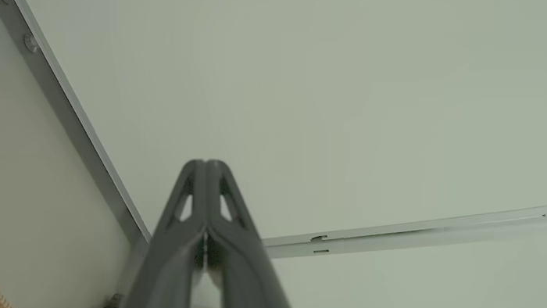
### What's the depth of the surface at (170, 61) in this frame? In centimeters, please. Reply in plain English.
The surface at (170, 61) sits 65.0 centimeters from the camera.

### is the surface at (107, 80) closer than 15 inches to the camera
nope

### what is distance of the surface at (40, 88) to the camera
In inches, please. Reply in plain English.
The distance from the camera to the surface at (40, 88) is 27.2 inches.

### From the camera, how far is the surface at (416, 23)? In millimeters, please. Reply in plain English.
Seen from the camera, the surface at (416, 23) lies at a depth of 626 millimeters.

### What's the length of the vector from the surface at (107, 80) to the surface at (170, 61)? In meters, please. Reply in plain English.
The distance separating the surface at (107, 80) and the surface at (170, 61) is roughly 0.130 meters.

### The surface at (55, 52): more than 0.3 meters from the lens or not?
yep

